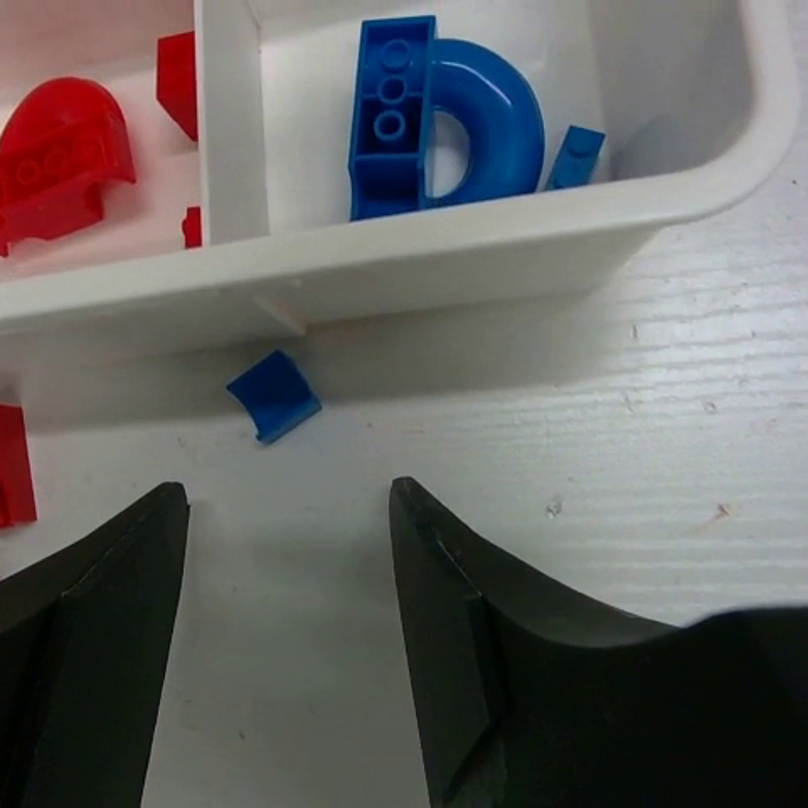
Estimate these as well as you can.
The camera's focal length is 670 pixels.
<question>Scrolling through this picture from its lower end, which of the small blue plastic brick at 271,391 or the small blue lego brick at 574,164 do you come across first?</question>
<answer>the small blue plastic brick</answer>
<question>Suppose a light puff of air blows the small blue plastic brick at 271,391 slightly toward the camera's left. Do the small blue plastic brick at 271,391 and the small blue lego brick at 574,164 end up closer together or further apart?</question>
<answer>further apart</answer>
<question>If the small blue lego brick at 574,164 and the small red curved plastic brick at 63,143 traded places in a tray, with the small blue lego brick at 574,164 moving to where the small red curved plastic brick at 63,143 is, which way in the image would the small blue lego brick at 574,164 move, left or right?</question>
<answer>left</answer>
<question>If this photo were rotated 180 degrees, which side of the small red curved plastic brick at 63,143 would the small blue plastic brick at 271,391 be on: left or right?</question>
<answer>left</answer>
